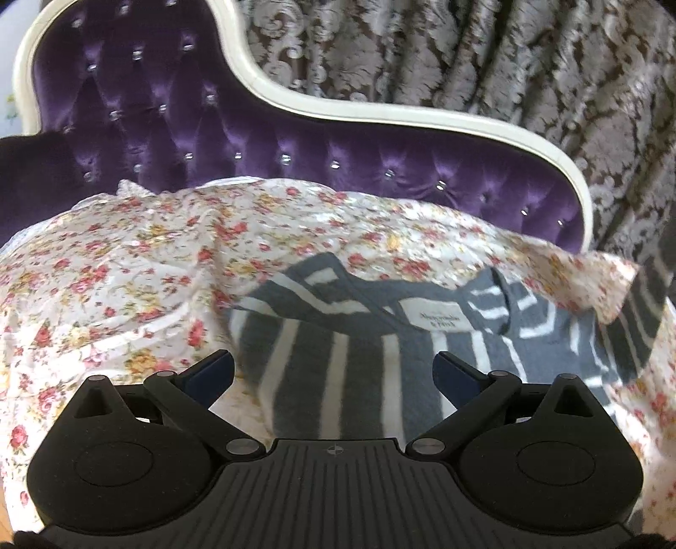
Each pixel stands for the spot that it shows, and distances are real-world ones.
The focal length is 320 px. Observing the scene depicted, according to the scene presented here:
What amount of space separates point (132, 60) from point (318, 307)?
0.55 m

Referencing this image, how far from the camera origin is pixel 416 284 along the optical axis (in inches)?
12.06

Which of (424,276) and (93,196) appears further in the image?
(93,196)

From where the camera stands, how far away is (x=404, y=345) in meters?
0.24

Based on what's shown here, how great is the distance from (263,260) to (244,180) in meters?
0.25

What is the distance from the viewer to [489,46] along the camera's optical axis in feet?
1.23

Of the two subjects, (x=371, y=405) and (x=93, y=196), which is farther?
(x=93, y=196)

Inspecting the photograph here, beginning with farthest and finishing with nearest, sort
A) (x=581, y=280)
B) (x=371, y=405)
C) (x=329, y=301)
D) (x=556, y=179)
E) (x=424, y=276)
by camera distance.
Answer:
(x=556, y=179) → (x=581, y=280) → (x=424, y=276) → (x=329, y=301) → (x=371, y=405)

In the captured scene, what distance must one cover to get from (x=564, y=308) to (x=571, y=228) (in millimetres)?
302

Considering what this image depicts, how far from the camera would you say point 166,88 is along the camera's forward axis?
16.67 inches

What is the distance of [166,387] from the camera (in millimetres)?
83

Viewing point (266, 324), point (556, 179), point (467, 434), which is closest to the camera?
point (467, 434)

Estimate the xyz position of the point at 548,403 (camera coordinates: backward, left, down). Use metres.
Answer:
(-0.068, -0.059, 0.034)

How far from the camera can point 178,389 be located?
8.3 cm

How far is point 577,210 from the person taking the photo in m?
0.49

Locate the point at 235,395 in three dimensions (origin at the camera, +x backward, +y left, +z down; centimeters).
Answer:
(-19.3, 6.6, 7.6)

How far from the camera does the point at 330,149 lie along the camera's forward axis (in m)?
0.51

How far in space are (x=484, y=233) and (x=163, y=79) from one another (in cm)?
61.8

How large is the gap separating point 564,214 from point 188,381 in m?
0.66

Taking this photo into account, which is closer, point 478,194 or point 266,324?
point 266,324

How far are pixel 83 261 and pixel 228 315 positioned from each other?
0.738 feet

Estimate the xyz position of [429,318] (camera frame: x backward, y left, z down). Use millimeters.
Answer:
(-270, -85, 33)

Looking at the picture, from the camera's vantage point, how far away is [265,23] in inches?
15.97
